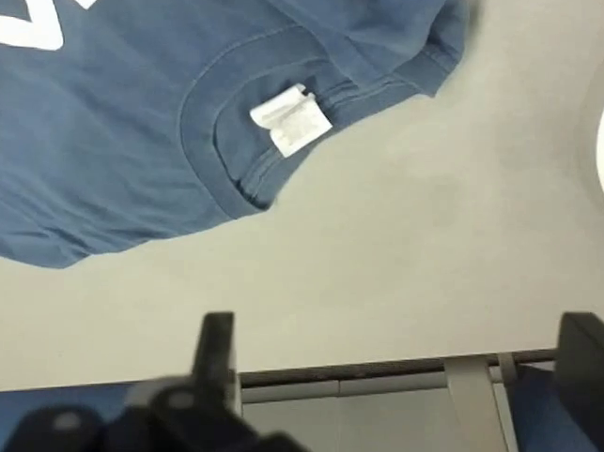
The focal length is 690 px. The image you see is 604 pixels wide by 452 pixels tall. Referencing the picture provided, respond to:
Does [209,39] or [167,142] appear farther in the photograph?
[167,142]

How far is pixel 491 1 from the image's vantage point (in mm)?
350

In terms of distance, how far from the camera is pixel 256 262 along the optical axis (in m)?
0.499

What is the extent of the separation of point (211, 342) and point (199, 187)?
0.300 meters

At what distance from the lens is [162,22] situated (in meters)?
0.355

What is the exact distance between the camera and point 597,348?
14.5cm

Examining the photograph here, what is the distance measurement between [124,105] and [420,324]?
28.1cm

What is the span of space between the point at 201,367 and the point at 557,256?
0.392 metres

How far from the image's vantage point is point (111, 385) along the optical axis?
2.208 ft

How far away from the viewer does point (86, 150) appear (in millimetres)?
422

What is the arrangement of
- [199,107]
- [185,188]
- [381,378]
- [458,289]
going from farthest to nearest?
[381,378] > [458,289] > [185,188] > [199,107]

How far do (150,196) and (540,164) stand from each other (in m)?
0.241

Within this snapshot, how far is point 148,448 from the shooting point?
0.111 meters

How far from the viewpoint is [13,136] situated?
41.6cm

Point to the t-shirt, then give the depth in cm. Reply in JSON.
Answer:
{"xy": [62, 121], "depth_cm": 40.6}

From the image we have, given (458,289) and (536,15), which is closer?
(536,15)

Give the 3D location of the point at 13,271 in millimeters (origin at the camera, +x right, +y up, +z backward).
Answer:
(-225, -36, -525)

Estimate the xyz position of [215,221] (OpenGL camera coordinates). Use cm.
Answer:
(-5.7, 0.3, -45.1)
